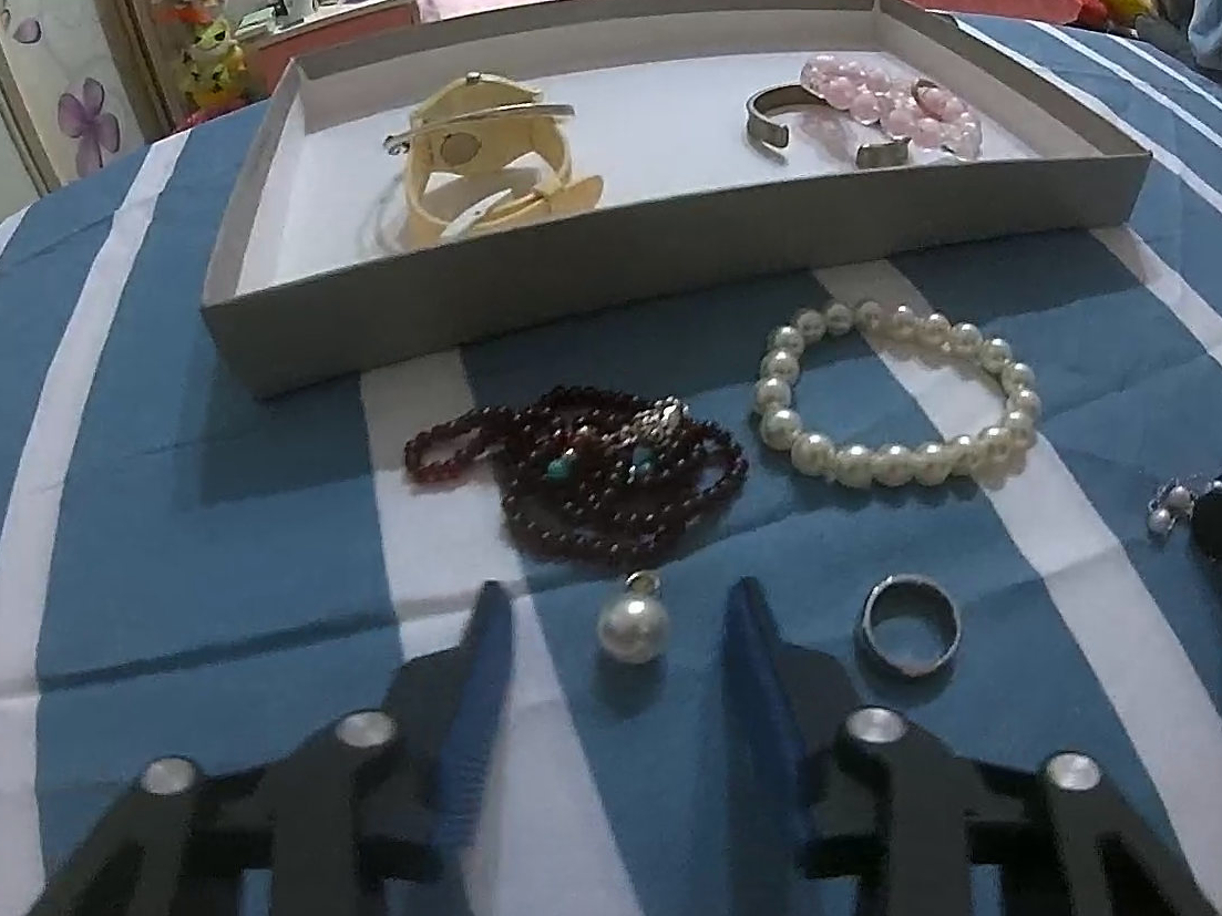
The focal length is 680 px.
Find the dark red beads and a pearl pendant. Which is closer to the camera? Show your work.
Dark red beads: pixel (592, 477), depth: about 14.5 cm
Pearl pendant: pixel (633, 627), depth: about 11.9 cm
Comparison: 11.9 < 14.5
Answer: pearl pendant
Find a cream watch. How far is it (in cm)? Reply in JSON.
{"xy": [481, 167], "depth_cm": 22.9}
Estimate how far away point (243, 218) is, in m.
0.183
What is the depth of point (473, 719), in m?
0.089
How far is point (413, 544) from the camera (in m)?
0.141
